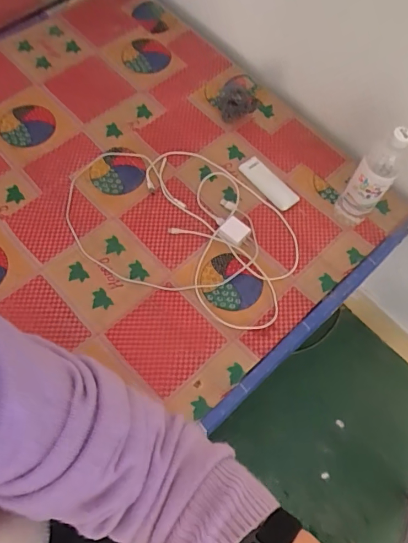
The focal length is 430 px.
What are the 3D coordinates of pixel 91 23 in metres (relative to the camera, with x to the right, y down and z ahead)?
(-0.276, -0.606, 1.042)

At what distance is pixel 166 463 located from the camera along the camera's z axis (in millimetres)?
290

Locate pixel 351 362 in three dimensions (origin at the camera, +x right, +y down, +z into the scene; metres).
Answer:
(0.450, 0.277, 1.301)

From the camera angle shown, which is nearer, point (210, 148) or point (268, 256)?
point (268, 256)

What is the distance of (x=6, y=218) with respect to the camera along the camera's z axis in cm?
80.4

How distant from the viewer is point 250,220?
0.847m

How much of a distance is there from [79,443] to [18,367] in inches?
2.27

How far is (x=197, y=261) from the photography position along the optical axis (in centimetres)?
78.6

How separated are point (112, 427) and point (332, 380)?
3.737 ft

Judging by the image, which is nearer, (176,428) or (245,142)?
(176,428)

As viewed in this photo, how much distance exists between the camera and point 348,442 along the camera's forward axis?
1206mm

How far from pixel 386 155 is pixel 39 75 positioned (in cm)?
75.8

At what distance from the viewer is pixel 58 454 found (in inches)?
9.78

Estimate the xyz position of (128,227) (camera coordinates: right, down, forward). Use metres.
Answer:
(-0.146, -0.086, 0.824)

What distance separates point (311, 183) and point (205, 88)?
1.177ft

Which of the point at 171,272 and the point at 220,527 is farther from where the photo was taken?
the point at 171,272

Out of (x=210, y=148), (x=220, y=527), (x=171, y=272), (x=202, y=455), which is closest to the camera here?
(x=220, y=527)

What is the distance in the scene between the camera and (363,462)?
3.845 ft

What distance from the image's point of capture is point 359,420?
1221 mm

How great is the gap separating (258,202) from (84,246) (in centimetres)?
35.3

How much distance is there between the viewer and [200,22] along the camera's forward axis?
115.7 centimetres

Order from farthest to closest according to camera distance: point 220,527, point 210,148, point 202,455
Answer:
point 210,148 → point 202,455 → point 220,527

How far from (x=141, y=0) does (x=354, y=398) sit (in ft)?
4.080
